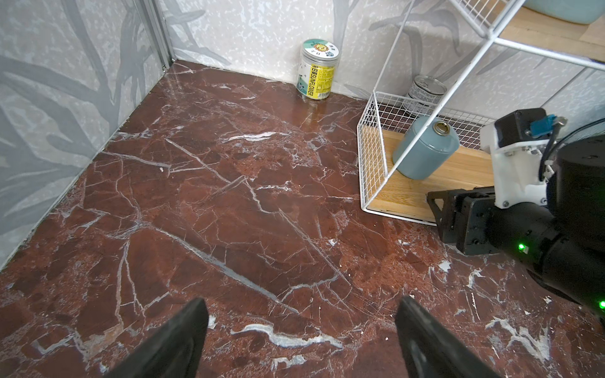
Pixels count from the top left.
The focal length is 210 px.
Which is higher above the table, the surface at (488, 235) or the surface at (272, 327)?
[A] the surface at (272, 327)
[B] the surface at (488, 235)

[B]

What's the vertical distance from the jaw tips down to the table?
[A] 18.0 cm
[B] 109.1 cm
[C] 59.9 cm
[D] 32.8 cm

[A]

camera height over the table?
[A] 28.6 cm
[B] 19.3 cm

[A]

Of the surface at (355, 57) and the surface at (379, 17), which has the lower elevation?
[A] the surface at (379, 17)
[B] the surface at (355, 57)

[B]

